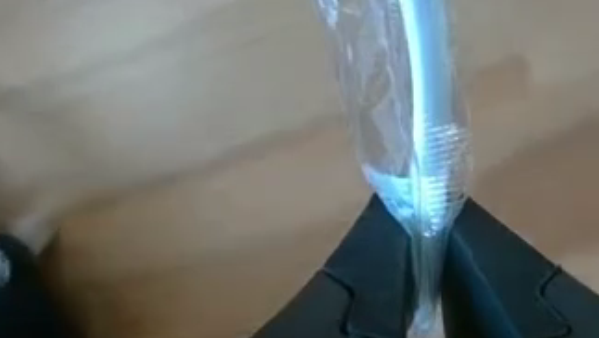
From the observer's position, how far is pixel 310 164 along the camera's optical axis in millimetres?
176

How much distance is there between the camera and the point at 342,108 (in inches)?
6.61

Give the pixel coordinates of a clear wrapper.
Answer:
(392, 6)

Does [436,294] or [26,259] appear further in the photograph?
[26,259]

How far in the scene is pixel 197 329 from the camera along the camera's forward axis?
20.4 cm

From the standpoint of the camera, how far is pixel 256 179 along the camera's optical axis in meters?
0.180

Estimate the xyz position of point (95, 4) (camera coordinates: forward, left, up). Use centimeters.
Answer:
(16.3, 5.4, 4.4)

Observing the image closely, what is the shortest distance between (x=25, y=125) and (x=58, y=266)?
4.7 centimetres

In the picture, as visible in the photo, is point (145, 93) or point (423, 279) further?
point (145, 93)

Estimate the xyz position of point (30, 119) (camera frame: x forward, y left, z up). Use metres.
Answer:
(0.179, 0.076, 0.014)

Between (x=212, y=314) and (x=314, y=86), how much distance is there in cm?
8.4

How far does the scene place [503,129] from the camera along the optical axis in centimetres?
16.6

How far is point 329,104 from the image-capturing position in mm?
168

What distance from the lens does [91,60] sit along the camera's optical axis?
17.0 cm

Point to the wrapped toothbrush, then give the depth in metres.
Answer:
(421, 203), 0.092 metres

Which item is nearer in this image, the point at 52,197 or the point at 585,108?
the point at 585,108

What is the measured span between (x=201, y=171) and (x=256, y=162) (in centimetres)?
1.7

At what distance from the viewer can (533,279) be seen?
0.071 metres

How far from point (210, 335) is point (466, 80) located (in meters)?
0.116
